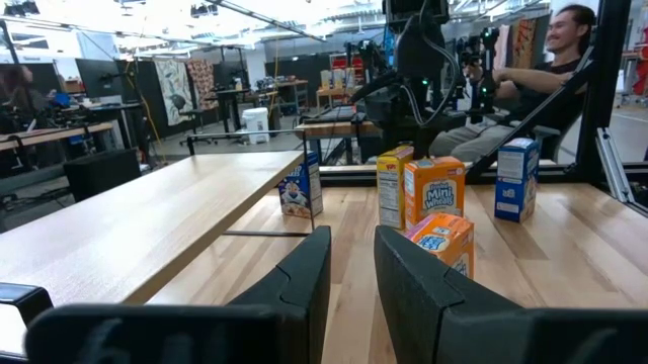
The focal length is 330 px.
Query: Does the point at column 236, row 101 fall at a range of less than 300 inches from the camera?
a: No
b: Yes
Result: b
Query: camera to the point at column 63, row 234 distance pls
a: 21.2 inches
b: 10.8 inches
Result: b
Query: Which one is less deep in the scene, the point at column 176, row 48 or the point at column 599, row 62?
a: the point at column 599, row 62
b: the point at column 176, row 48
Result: a
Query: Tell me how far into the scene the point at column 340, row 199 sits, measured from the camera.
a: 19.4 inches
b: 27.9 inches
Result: b
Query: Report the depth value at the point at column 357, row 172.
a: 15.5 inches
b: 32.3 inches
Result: b
